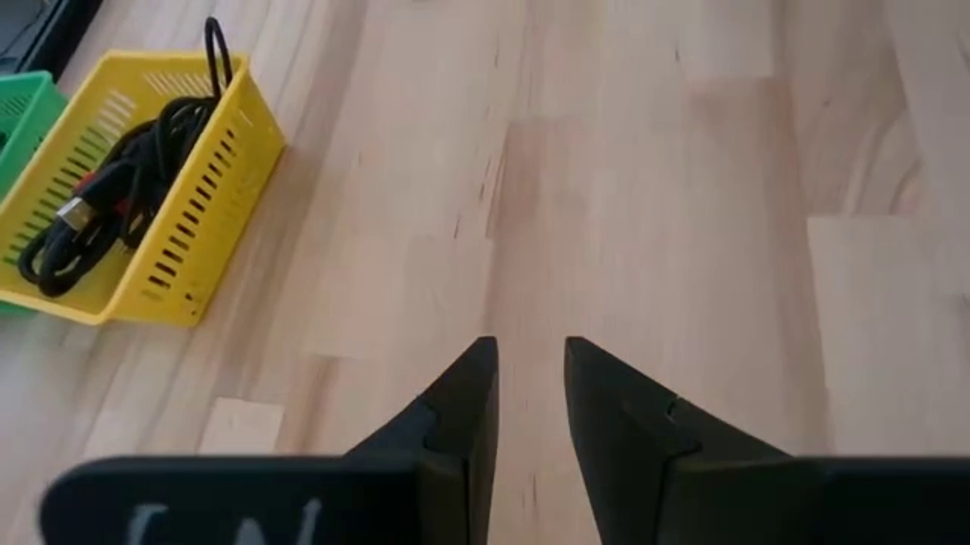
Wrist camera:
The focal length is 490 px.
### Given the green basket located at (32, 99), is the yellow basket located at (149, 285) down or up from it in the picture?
Down.

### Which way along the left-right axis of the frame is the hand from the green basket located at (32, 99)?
Right.

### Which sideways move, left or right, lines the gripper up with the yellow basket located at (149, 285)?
Left.

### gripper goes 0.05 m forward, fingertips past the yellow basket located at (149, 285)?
No.

